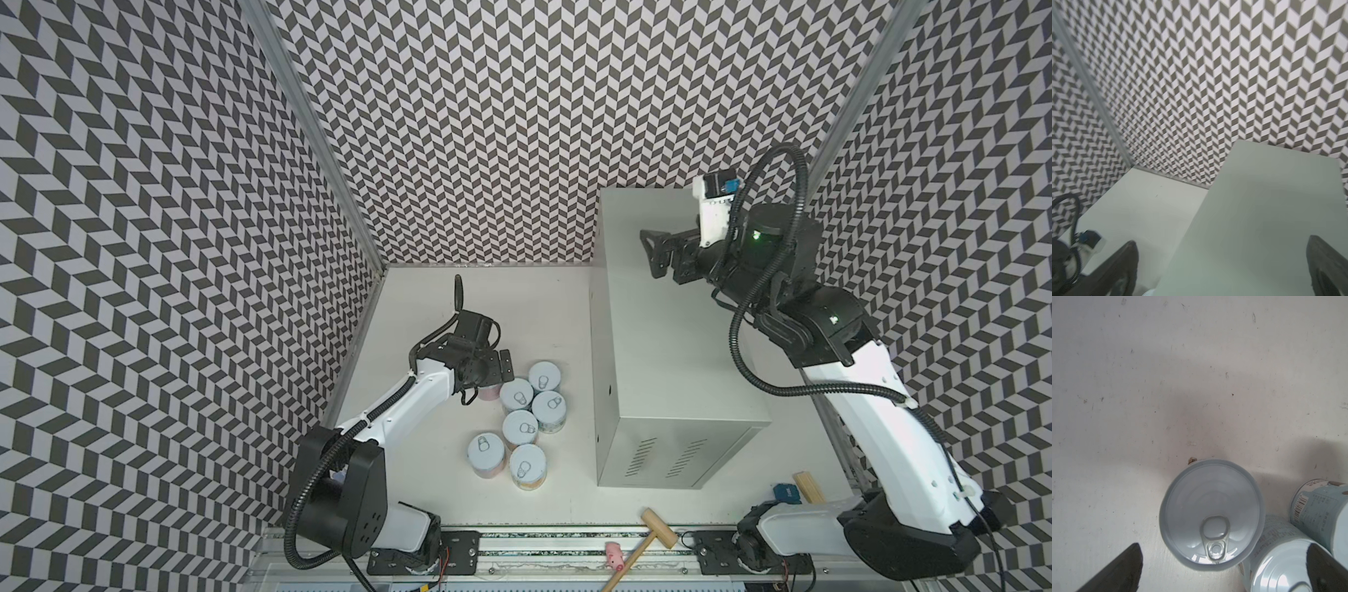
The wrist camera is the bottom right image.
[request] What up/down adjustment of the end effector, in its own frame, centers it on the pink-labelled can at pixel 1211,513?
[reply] A correction of 0.2 centimeters up.
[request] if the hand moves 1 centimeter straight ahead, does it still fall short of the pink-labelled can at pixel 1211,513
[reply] yep
